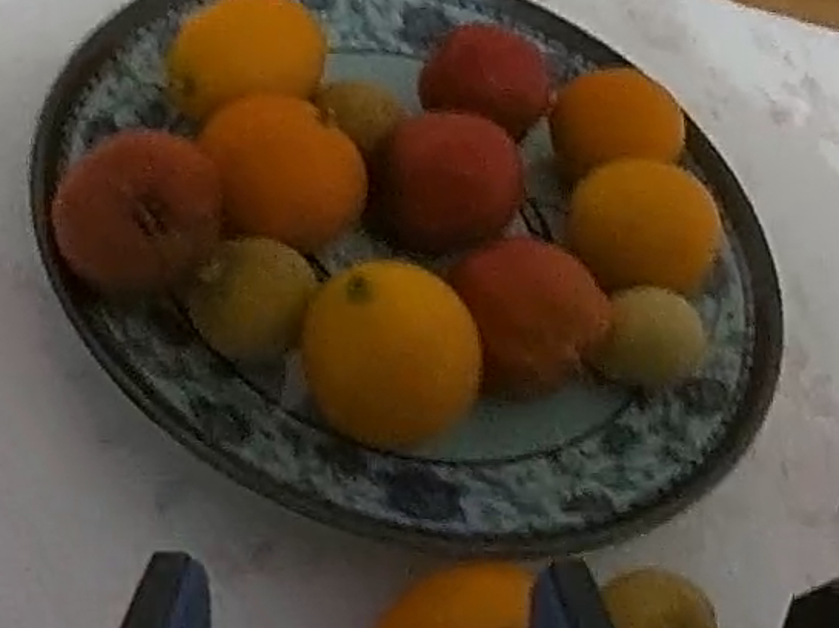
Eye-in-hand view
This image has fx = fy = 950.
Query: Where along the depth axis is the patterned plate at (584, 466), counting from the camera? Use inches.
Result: approx. 7.4 in
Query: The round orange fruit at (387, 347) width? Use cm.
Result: approx. 3.1 cm
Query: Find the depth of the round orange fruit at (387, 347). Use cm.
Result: approx. 15.6 cm
